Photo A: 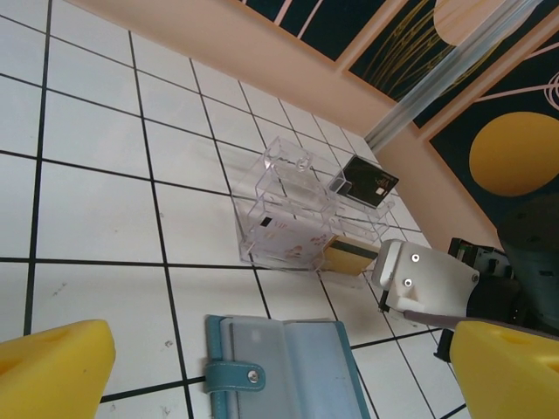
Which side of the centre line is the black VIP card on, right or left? right
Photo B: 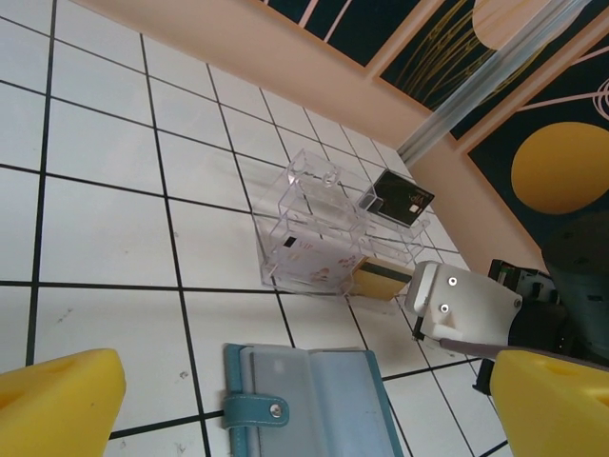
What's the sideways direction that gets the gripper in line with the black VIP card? right
